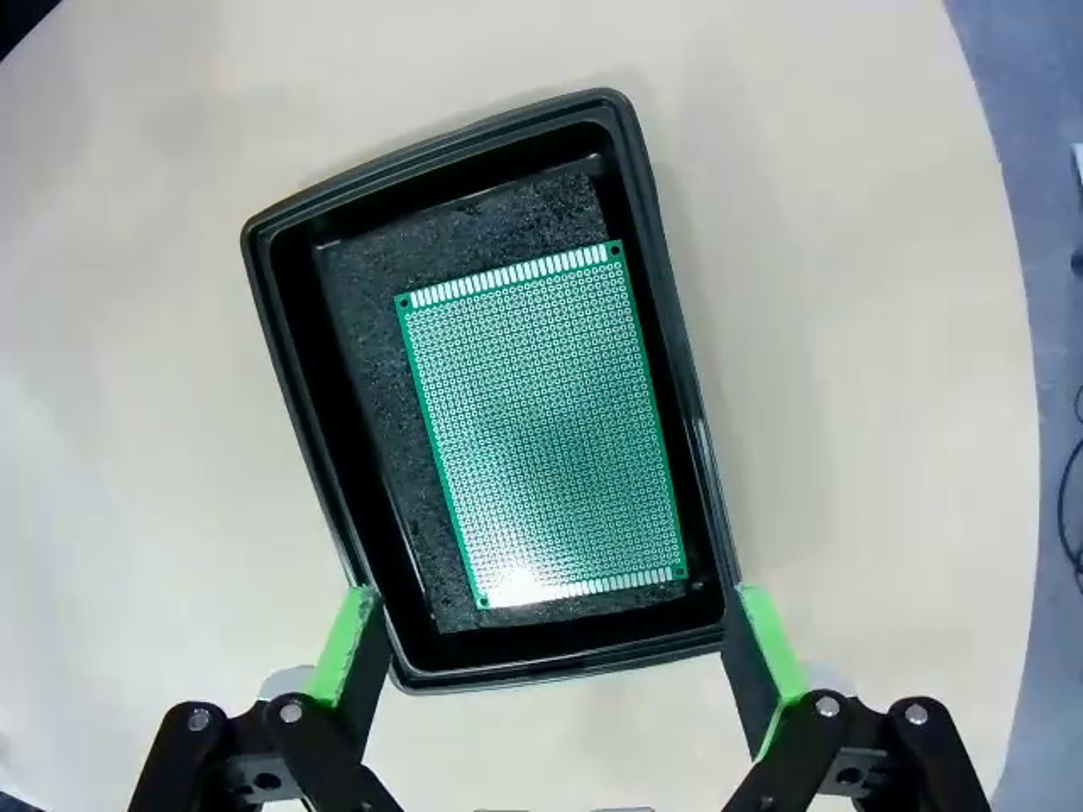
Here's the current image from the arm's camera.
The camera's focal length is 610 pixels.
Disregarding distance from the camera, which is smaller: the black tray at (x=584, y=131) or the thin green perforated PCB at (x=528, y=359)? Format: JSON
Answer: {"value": "thin green perforated PCB"}
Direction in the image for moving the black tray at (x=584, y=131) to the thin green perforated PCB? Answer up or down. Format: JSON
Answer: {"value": "down"}
